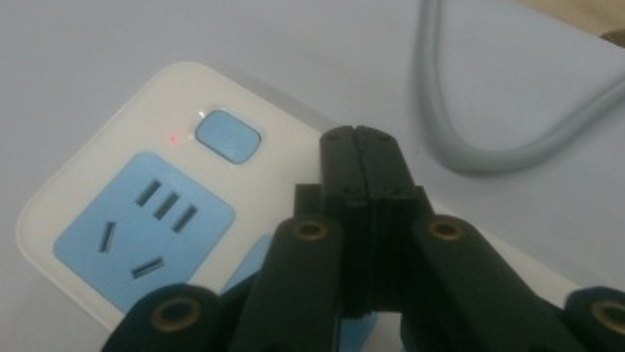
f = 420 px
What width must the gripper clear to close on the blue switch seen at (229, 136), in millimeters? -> 12
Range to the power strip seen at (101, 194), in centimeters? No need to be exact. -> 11
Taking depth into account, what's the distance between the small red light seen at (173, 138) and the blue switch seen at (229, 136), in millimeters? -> 16
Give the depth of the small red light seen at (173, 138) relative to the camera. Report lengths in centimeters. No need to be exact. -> 12
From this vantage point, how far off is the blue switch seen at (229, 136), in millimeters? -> 119
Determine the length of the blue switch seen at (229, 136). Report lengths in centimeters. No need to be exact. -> 2
